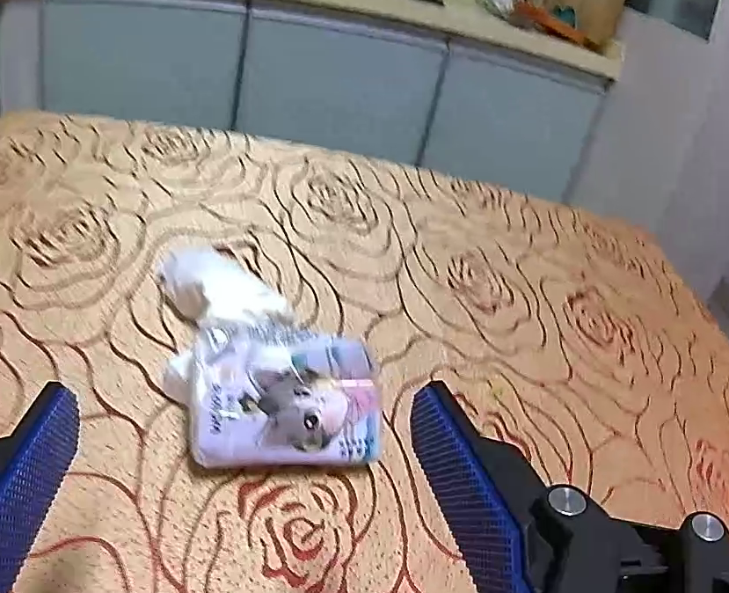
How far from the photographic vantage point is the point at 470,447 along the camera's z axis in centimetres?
9.9

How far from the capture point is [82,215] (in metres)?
0.304

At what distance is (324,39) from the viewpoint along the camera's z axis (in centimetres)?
85.4

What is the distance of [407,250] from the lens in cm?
36.7

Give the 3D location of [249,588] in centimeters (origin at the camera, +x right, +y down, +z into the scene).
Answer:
(-3.5, 10.2, 16.7)

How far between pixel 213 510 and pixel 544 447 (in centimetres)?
16.3

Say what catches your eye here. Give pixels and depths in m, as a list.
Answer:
- crumpled white tissue (215, 286): 0.240 m
- small plastic packet (286, 409): 0.197 m
- rose-patterned tablecloth (31, 286): 0.244 m

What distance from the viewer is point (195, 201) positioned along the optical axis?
1.144ft

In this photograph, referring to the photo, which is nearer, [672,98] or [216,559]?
[216,559]

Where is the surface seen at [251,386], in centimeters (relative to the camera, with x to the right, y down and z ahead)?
(-4.2, 3.4, 19.8)

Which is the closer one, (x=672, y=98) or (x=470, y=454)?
(x=470, y=454)

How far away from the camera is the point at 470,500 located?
3.67 inches

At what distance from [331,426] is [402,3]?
33.37 inches

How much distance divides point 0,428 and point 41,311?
0.252 ft

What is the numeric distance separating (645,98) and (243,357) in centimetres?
101.1

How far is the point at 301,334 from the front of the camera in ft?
0.735

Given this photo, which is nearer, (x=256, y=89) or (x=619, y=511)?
(x=619, y=511)

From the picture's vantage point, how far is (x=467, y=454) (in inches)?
3.84
